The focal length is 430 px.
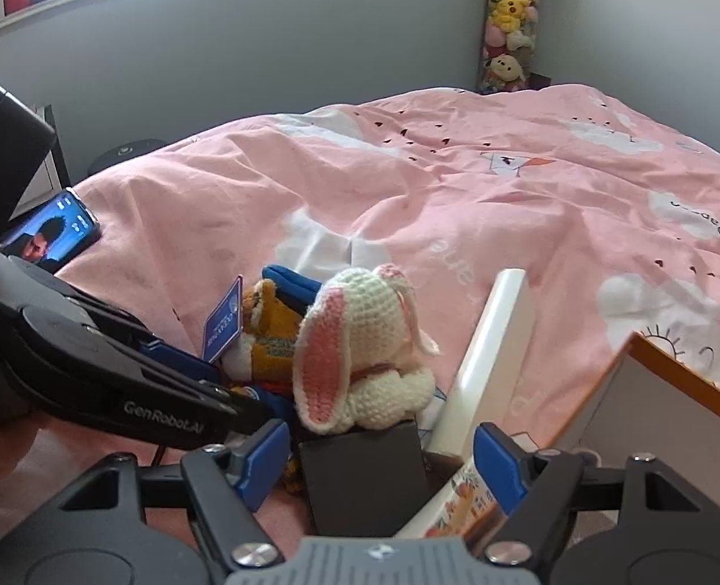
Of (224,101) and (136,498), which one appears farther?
(224,101)

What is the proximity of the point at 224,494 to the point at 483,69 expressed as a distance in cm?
239.7

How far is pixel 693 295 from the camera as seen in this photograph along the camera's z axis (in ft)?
1.097

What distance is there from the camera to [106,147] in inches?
45.27

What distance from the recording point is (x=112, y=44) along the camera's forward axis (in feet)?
3.265

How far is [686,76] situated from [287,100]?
173.0 centimetres

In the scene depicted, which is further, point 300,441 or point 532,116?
point 532,116

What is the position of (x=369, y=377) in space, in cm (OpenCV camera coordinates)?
(0.6, 4.9, 24.8)

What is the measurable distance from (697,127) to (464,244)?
1901 millimetres

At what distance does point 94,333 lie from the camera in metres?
0.143

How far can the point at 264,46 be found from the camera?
4.358 feet

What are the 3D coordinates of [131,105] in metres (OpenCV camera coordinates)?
(-0.723, -0.601, 1.142)

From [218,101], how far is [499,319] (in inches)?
54.02

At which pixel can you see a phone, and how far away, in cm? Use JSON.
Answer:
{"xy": [53, 230], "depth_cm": 24.8}

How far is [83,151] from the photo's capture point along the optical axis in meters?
1.105

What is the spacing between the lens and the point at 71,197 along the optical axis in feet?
0.868

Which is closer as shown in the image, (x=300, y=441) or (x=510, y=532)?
(x=510, y=532)

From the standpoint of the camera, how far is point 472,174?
510mm
